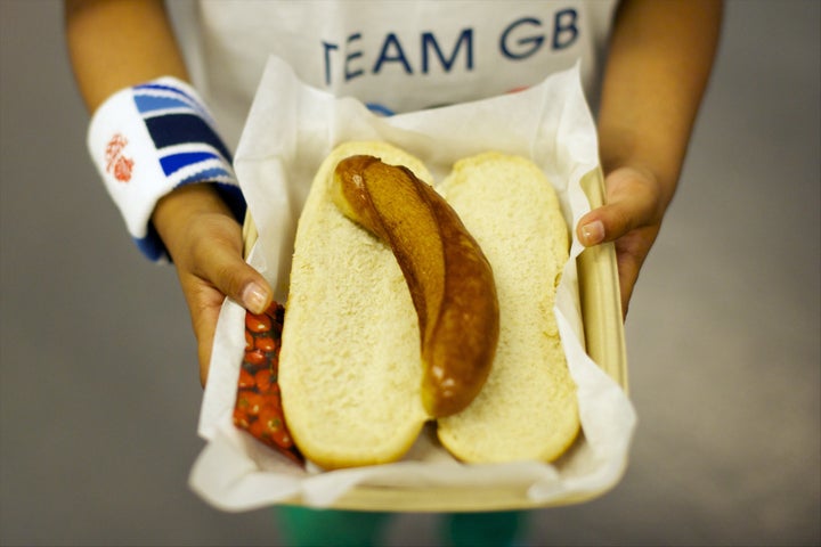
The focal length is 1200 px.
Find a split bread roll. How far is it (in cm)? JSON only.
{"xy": [382, 325], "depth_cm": 59.5}
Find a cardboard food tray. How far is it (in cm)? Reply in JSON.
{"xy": [595, 347], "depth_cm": 57.7}
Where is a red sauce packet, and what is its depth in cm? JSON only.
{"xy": [263, 384], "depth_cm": 56.1}
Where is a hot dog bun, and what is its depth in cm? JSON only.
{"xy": [349, 334], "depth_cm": 59.2}
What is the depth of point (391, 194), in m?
0.61
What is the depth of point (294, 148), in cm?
67.4
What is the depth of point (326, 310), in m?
0.60
